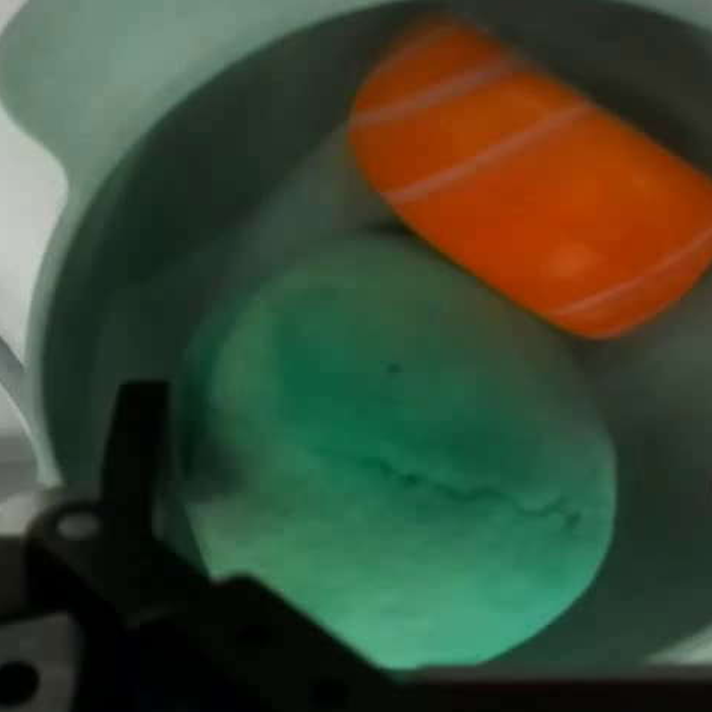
### If the unstowed green sponge near (x=397, y=449) were nudged slightly rightward in the image, would it get farther sideways from the orange sponge near (x=523, y=179)?
No

### If the image is covered over from the bottom upward, is the orange sponge near (x=523, y=179) hidden before the unstowed green sponge near (x=397, y=449)?
No

### If a robot asked for the leftmost of the orange sponge near (x=523, y=179) and the unstowed green sponge near (x=397, y=449) picked the orange sponge near (x=523, y=179), did it make a mistake?
Yes

